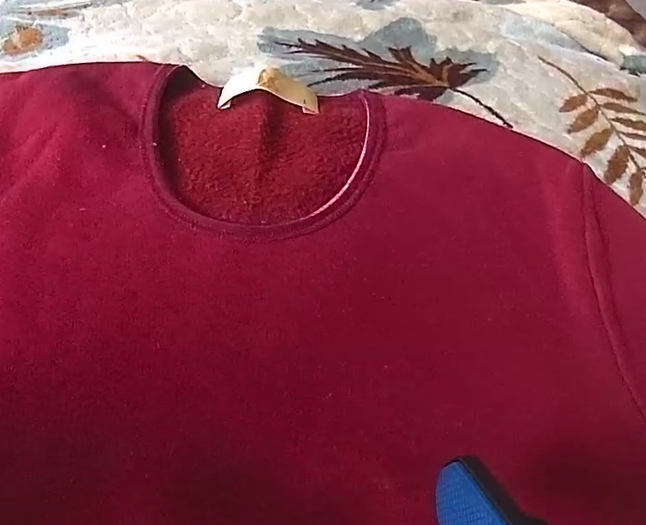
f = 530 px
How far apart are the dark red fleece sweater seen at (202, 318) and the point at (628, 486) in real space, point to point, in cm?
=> approx. 16.3 cm
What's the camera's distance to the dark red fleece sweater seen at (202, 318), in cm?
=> approx. 17.3 cm
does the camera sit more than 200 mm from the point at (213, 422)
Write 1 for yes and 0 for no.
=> 0
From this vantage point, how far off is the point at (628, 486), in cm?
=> approx. 15.3 cm
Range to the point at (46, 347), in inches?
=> approx. 6.1 in
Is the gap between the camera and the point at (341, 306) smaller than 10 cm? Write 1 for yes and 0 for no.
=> 0
